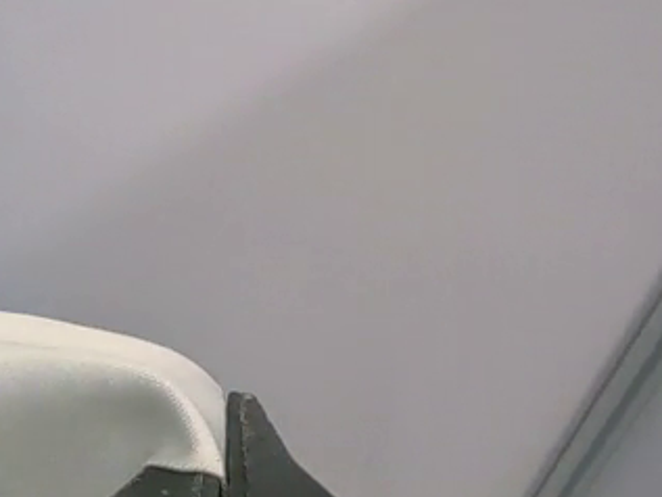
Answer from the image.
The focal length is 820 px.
Along the camera's viewing axis, pixel (x=122, y=107) is sixty-one centimetres out.
The distance separating pixel (x=109, y=278) and pixel (x=410, y=422) is roughly twenty-eight centimetres.
From the lens, pixel (x=109, y=278) is about sixty-seven centimetres away.
The camera is separated from pixel (x=600, y=237) by sixty-four centimetres.
In camera coordinates, pixel (x=387, y=251) has a depth of sixty-five centimetres.
The camera depth at pixel (x=410, y=422) is seventy-one centimetres.
The distance between the lens and pixel (x=495, y=86) is sixty centimetres.
